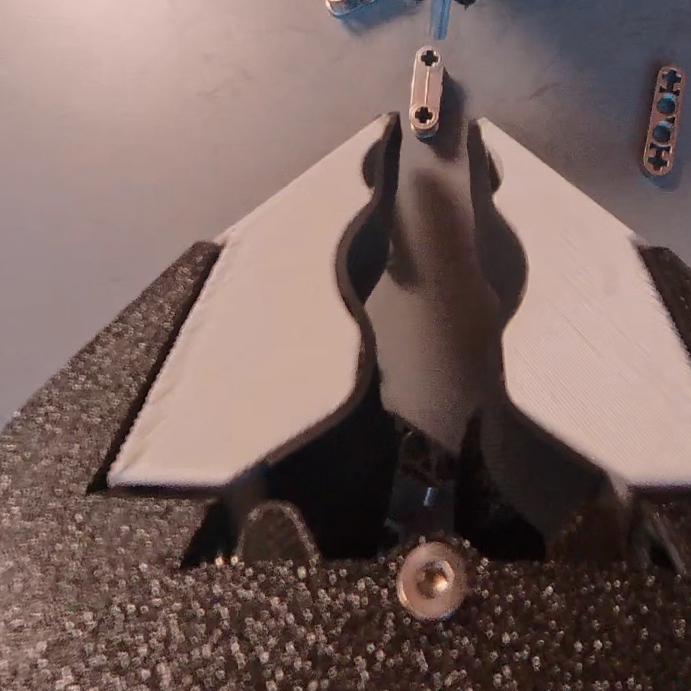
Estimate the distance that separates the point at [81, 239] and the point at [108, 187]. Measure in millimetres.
Just about 15 mm.
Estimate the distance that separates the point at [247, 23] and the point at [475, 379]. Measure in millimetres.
Just about 115 mm.
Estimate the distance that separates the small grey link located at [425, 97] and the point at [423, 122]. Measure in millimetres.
Just about 7 mm.
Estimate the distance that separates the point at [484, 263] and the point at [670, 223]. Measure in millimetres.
Just about 65 mm.
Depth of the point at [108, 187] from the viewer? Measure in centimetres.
It's 16.8 cm away.
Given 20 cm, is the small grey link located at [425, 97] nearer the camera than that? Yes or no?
Yes
